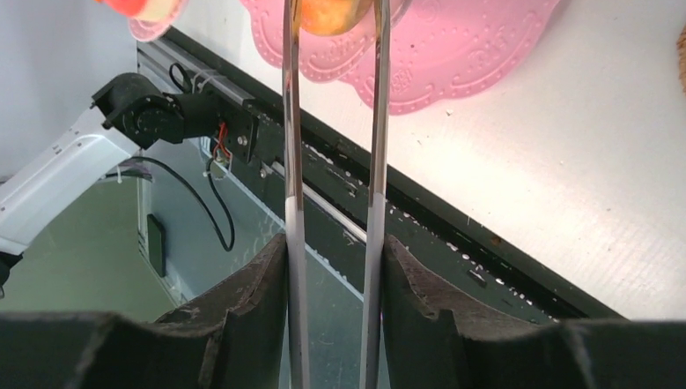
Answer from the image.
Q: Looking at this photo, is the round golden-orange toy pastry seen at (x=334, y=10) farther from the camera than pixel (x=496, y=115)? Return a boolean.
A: False
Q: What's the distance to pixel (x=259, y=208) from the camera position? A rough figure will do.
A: 54 cm.
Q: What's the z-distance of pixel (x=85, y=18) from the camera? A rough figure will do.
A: 65 cm.
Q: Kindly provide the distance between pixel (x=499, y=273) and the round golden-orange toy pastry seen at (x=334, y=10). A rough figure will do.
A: 24 cm.
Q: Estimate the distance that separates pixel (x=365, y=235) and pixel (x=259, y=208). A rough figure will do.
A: 19 cm.
